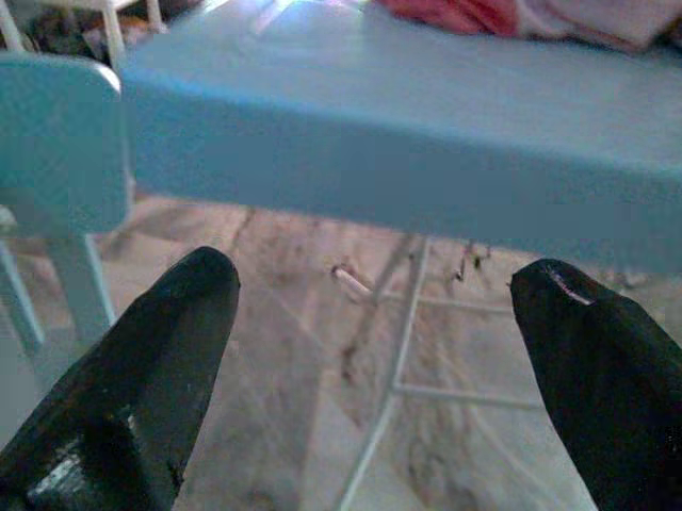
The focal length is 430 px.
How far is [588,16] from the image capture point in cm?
24.1

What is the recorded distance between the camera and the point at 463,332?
1037 mm

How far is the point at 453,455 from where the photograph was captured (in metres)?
0.82

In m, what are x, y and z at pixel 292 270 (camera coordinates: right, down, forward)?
(-0.129, 0.049, 1.121)

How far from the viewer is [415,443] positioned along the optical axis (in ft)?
2.73

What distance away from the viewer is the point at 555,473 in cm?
82.0

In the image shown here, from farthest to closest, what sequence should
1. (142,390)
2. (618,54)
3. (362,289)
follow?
1. (362,289)
2. (618,54)
3. (142,390)

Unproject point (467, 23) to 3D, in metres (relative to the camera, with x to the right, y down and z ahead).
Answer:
(0.073, -0.133, 0.250)

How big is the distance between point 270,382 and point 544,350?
2.822ft

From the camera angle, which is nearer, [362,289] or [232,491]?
[232,491]

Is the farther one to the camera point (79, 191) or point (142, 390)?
point (79, 191)

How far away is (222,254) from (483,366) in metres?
0.97

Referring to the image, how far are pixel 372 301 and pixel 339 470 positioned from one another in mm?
409

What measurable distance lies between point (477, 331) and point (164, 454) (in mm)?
1056

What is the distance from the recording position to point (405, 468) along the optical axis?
0.80m

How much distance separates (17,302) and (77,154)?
0.21m

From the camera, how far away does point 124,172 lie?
1.491 feet

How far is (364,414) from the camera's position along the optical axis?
86.2 centimetres

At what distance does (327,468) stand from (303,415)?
109 millimetres

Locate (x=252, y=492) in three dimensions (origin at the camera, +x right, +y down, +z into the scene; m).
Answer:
(-0.157, 0.419, 0.748)

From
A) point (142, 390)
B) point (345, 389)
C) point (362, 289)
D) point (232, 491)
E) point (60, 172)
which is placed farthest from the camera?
point (362, 289)

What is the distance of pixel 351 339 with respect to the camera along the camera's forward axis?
98.7cm
